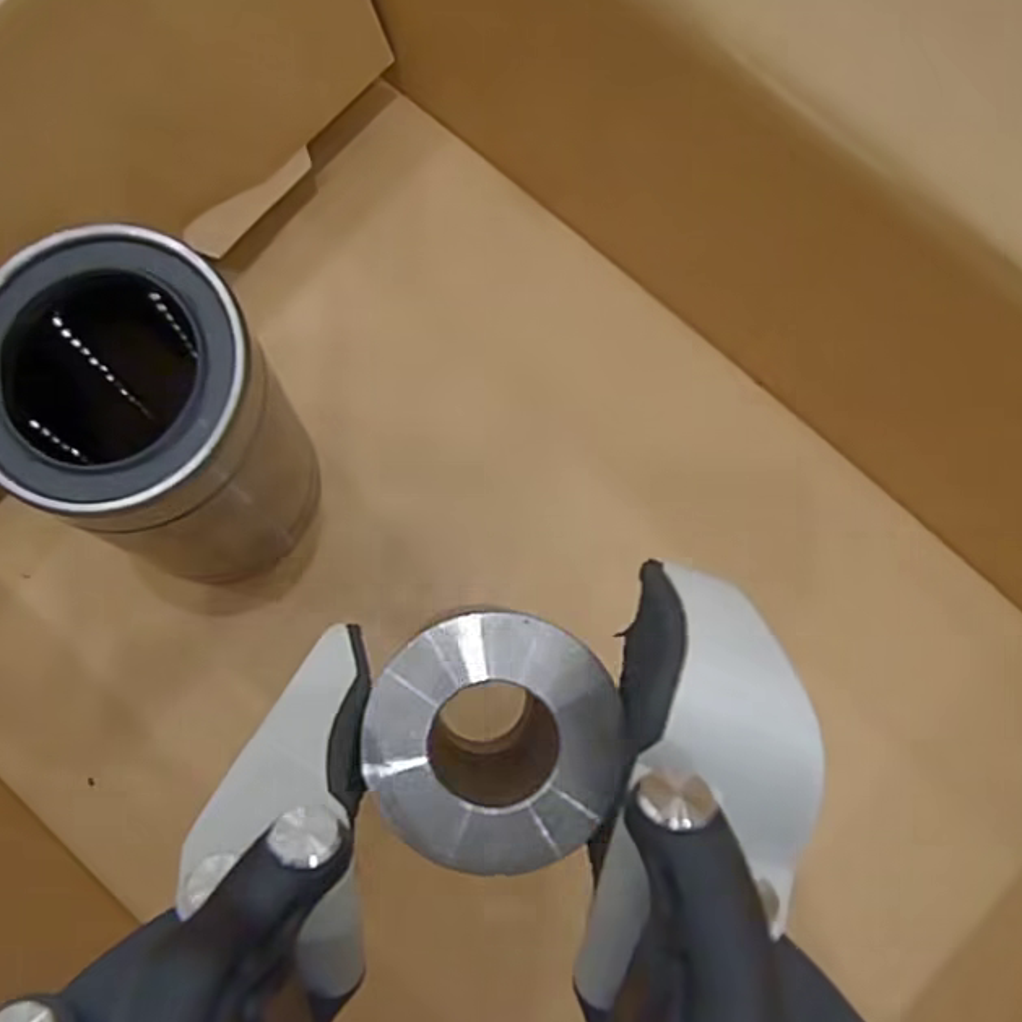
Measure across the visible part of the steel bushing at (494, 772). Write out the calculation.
Actual span ≈ 3.7 cm
Endpoints: (494, 611), (494, 874)
Span in pixels = 874 - 611 = 263 px
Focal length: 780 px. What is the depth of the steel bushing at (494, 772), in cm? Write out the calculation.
Distance from the camera = focal length × actual span / span in pixels = 780 × 3.7 / 263 = 11.0 cm
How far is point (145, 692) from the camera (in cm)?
18.9
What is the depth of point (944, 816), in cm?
17.9
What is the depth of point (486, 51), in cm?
16.6
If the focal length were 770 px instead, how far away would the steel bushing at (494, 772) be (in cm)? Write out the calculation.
Distance from the camera = focal length × actual span / span in pixels = 770 × 3.7 / 263 = 10.8 cm
